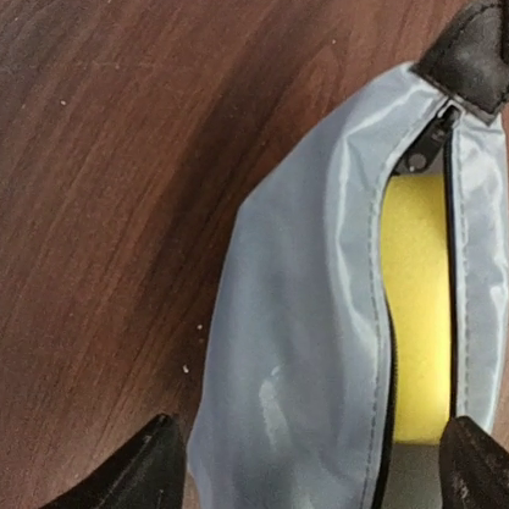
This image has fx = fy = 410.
If you're looking at the yellow sponge in the image and want to look at the grey pouch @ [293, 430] next, which way do you shift your gaze, left or right?
Answer: left
Suppose a fan blew on the yellow sponge from the side that faces away from the centre of the picture. Which way would it get pushed, left or right?
Answer: left
